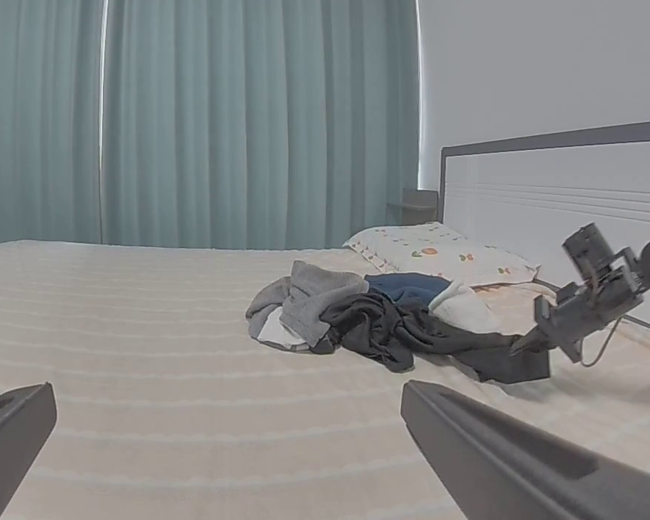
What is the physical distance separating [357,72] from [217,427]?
1880mm

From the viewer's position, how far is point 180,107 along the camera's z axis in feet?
5.693

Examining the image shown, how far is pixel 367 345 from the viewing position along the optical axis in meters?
0.707

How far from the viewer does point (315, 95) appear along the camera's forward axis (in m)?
1.862

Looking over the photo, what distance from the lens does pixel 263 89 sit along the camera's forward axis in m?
1.800

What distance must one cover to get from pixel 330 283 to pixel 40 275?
88.8 centimetres

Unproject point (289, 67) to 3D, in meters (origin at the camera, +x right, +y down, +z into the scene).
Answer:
(-0.152, -0.979, 1.802)

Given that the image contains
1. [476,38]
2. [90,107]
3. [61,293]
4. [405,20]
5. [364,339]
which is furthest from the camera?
[405,20]

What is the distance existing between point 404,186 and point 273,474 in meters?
1.866

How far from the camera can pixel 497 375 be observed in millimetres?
605

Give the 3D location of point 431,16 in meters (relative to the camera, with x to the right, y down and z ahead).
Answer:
(0.594, -1.184, 1.705)

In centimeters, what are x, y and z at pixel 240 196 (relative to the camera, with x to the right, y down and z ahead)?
(-42.6, -32.3, 189.9)

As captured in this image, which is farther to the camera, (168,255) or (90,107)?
(90,107)

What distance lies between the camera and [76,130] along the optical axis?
1643 millimetres

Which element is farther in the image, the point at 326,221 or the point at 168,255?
the point at 326,221

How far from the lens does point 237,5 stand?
1669 mm

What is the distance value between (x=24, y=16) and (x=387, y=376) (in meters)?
2.458

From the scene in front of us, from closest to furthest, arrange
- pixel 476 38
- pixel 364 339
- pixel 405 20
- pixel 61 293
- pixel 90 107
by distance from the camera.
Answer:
pixel 364 339 → pixel 61 293 → pixel 476 38 → pixel 90 107 → pixel 405 20

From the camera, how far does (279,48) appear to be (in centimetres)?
176.6

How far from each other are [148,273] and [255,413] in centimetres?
78.7

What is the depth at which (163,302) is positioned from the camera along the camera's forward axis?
89.1 cm

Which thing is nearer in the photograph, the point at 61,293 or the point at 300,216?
the point at 61,293

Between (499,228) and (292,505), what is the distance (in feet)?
3.987
